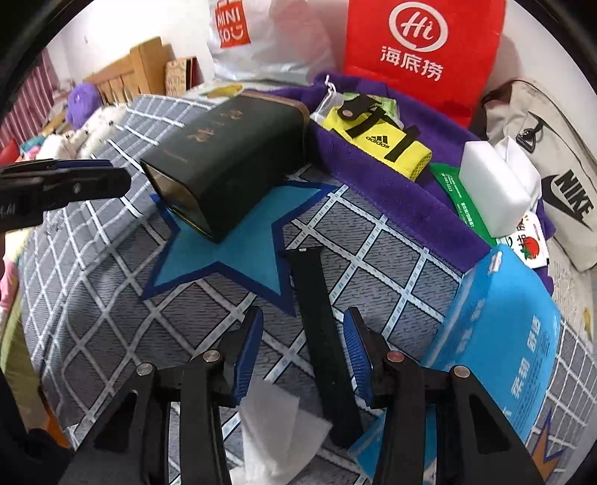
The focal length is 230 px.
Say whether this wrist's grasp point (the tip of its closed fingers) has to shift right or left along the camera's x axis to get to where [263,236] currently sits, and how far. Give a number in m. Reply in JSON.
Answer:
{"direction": "left", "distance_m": 0.030}

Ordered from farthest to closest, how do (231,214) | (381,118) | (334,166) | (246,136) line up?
(381,118) > (334,166) > (231,214) > (246,136)

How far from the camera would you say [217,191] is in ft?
0.424

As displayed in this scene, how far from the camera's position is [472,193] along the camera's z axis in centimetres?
17.4

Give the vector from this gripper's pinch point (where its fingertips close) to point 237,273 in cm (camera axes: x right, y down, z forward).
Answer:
(-4.6, -2.3, 2.2)

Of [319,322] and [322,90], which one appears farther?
[322,90]

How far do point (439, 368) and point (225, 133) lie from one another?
19.1cm

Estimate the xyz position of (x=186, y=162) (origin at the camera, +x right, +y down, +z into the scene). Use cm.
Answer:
(-7.2, -5.6, 12.0)

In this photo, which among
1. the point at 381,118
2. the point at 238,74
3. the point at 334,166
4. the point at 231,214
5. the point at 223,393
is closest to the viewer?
the point at 223,393

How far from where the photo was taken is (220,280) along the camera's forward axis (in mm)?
148

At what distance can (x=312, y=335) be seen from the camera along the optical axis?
0.438 feet

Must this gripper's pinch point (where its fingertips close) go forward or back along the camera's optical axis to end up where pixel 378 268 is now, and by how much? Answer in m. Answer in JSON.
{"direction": "forward", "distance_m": 0.027}

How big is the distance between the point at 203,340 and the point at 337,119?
220mm

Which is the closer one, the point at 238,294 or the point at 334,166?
the point at 238,294

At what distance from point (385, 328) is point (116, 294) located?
0.200 meters

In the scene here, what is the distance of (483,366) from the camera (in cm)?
7.2

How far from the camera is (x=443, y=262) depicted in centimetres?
16.0

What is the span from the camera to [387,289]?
5.87 inches

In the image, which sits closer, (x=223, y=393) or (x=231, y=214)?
(x=223, y=393)

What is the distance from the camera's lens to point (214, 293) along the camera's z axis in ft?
0.469

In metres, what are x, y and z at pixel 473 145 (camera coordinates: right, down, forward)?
(0.157, -0.101, 0.151)

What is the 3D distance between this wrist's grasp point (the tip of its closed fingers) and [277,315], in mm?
20

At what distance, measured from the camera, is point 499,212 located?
0.451ft

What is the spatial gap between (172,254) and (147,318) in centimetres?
5.3

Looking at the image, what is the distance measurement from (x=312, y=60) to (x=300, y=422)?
449mm

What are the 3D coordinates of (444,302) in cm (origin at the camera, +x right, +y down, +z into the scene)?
(10.5, 3.6, 14.6)

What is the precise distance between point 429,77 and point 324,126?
208 millimetres
